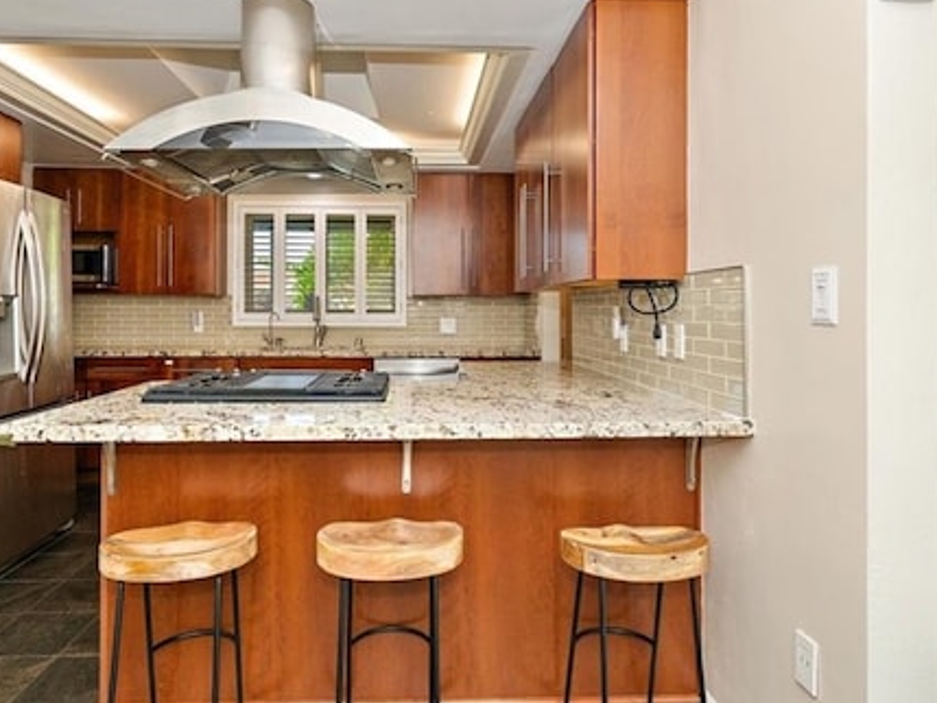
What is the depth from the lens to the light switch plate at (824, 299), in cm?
143.8
